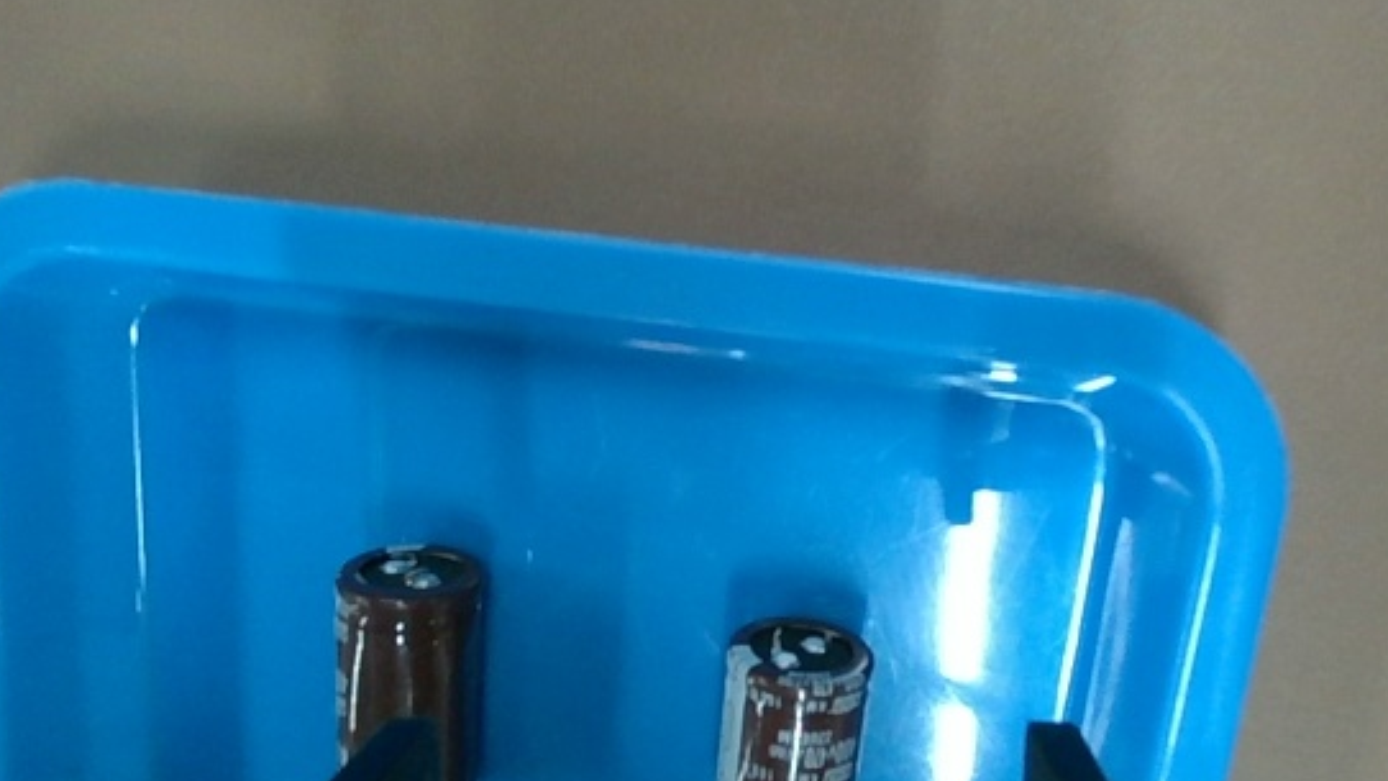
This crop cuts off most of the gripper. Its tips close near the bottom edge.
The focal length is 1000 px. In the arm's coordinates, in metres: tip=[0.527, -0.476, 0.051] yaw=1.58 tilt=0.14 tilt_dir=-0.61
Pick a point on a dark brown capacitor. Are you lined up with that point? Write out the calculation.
Dark brown capacitor: pixel (792, 748)
Where the gripper would land: (753, 688)
Offset right in the picture ≈ 0.008 m
Offset up in the picture ≈ -0.011 m
Picture right, in the arm's axes = (cos(yaw), sin(yaw)) = (cos(1.58), sin(1.58)) = (-0.009, 1.000)
Picture up, in the arm's axes = (-sin(yaw), cos(yaw)) = (-1.000, -0.009)
Move = offset right × picture right + offset up × picture up = 0.008 × (-0.009, 1.000) + (-0.011) × (-1.000, -0.009) = (0.011, 0.008) m
Goal = tip + move = (0.527, -0.476) + (0.011, 0.008) = (0.538, -0.468) m
Length of the move = √(0.011² + 0.008²) = 0.014 m
Lined up (within 0.02 m)? 0.014 < 0.02, so yes
